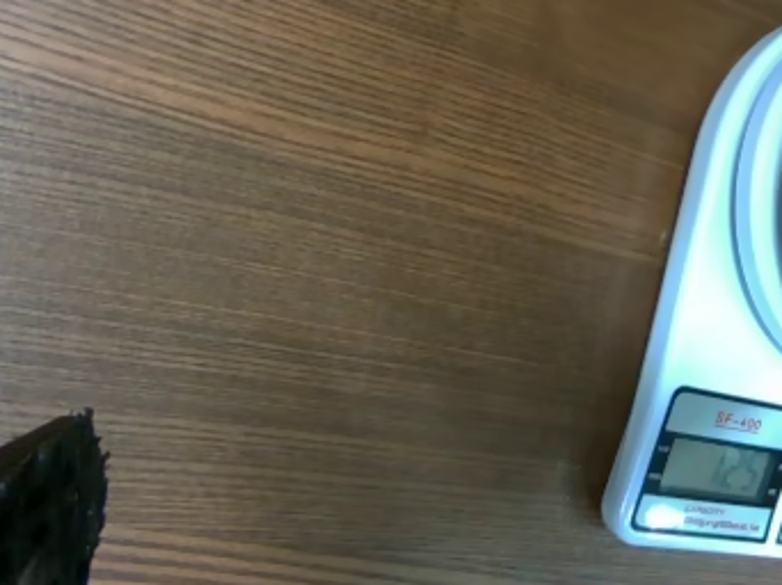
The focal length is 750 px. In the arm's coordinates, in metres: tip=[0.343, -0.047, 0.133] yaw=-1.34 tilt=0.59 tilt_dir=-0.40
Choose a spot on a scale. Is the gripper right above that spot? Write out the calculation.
Scale: at (746, 378)
Where the gripper would land: (291, 311)
Offset right in the image ≈ 0.160 m
Offset up in the image ≈ -0.028 m
Image right, in the arm's axes = (cos(yaw), sin(yaw)) = (cos(-1.34), sin(-1.34)) = (0.229, -0.973)
Image up, in the arm's axes = (-sin(yaw), cos(yaw)) = (0.973, 0.229)
Move = offset right · image right + offset up · image up = 0.160 · (0.229, -0.973) + (-0.028) · (0.973, 0.229) = (0.009, -0.162) m
Target = tip + move = (0.343, -0.047) + (0.009, -0.162) = (0.352, -0.209) m
Distance to move = √(0.009² + (-0.162)²) = 0.162 m
Lined up (within 0.02 m)? 0.162 ≥ 0.02, so no
